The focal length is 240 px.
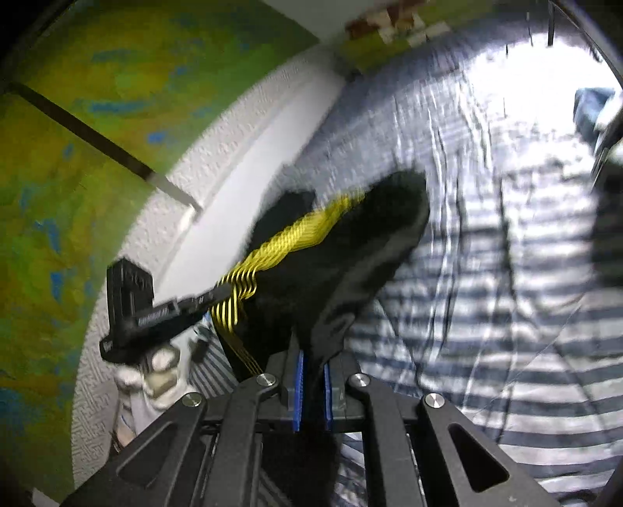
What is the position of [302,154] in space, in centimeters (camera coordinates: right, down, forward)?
(-4.0, -45.8, 87.2)

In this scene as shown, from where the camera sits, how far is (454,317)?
174 mm

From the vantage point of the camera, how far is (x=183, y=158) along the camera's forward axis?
0.63m

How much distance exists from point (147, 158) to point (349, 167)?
0.61m

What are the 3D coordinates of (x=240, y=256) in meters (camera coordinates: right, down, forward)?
(-0.241, -0.051, 0.774)

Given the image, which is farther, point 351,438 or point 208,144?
point 208,144

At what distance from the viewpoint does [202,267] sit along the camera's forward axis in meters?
0.73

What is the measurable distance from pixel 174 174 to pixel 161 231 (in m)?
0.18

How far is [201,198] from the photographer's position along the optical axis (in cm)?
66.5

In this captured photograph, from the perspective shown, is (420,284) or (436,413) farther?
(420,284)

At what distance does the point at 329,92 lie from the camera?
1071 mm

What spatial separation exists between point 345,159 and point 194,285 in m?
0.58

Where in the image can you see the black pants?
(351, 242)

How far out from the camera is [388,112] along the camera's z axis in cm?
46.6

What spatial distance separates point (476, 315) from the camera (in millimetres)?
158

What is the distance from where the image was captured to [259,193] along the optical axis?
85.8cm

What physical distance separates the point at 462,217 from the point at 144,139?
84.8 cm

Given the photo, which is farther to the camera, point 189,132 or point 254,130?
point 254,130
